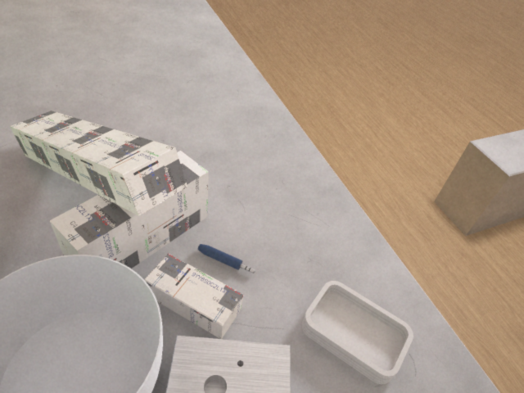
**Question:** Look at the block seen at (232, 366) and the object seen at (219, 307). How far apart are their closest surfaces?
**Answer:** About 1.2 centimetres.

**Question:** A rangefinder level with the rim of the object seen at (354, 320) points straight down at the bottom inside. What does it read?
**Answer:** About 1.2 centimetres.

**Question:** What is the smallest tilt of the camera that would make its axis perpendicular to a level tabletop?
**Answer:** About 44 deg.

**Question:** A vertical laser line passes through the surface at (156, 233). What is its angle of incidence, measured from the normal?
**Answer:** About 90 deg.

